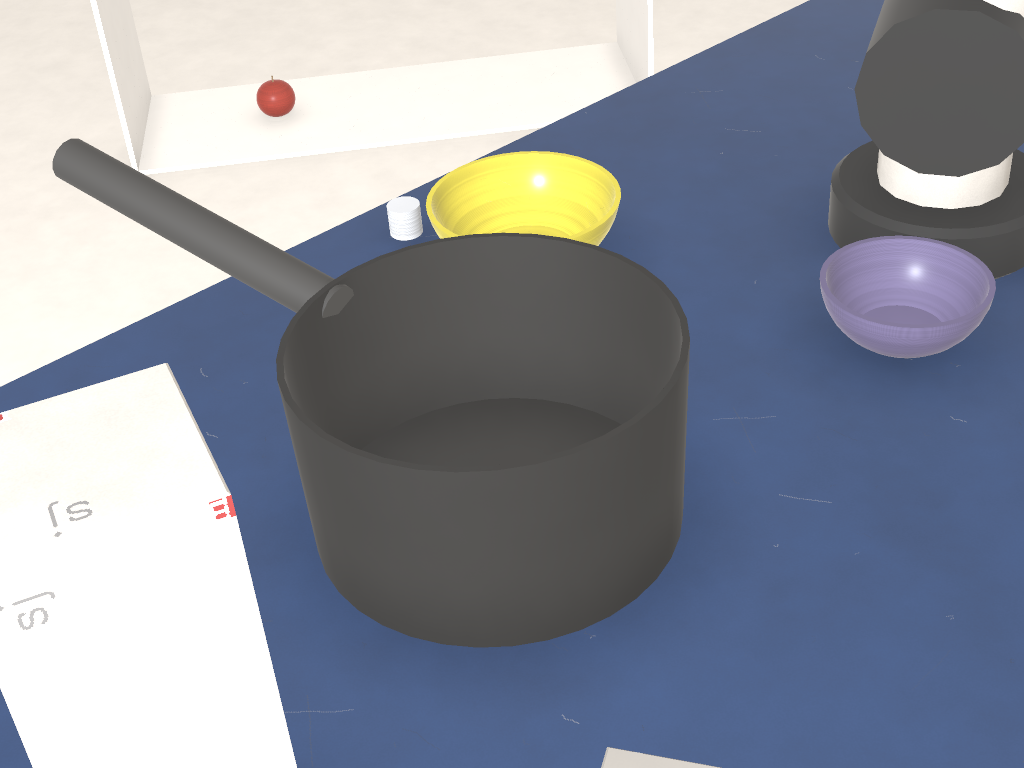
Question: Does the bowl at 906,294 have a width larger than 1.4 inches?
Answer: Yes.

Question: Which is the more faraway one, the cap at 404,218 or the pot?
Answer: In this photo, of the cap at 404,218 and the pot, the more distant one is the cap.

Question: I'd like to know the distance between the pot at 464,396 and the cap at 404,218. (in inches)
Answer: distance from the pot at 464,396 to the cap at 404,218 is roughly 6.7 inches

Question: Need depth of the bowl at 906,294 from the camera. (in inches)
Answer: The picture puts the bowl at 906,294 at a depth of 29.7 inches.

